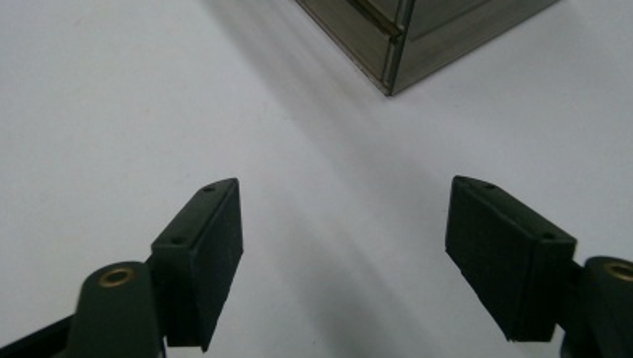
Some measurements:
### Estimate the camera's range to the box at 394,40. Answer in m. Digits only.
0.146

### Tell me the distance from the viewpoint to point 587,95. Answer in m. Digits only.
0.174

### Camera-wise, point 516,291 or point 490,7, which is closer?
point 516,291

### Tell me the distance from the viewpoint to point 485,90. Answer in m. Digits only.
0.177

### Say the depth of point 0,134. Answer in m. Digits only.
0.174

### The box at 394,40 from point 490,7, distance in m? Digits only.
0.054

